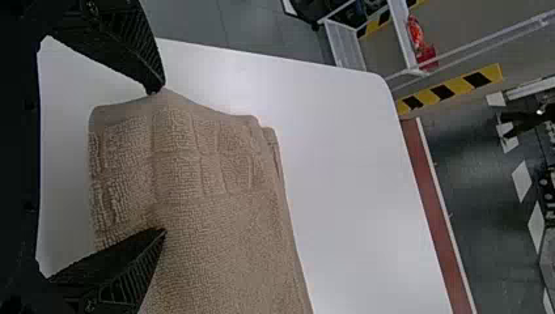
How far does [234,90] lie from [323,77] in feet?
0.488

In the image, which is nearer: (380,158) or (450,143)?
(380,158)

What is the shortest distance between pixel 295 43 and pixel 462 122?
3340 millimetres

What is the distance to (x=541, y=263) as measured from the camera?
4.901 meters

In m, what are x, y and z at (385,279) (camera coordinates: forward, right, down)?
(0.361, 0.138, 0.158)

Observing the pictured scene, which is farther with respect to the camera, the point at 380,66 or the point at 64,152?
the point at 380,66

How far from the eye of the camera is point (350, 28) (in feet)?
6.824

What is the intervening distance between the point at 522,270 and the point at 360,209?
541.4 cm

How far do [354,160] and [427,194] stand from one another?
261.9 cm

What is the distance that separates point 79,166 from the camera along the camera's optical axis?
0.187 m

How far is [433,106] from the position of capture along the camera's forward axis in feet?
6.452

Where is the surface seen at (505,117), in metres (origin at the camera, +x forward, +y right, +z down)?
(5.982, 4.869, -0.828)

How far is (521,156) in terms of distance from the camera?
6319mm

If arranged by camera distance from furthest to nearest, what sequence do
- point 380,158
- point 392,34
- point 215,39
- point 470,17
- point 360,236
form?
point 392,34 → point 470,17 → point 215,39 → point 380,158 → point 360,236

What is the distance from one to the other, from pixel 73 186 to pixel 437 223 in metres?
3.009

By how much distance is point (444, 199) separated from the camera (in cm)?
283.7

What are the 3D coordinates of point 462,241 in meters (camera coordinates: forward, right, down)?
(2.929, 1.930, 0.893)

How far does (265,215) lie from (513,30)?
1.859m

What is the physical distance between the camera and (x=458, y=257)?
106.58 inches

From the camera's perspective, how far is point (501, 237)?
388.5 centimetres

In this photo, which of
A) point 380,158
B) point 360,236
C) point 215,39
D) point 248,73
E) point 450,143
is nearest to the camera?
point 248,73

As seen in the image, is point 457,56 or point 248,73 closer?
point 248,73

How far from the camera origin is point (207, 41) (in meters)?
1.317
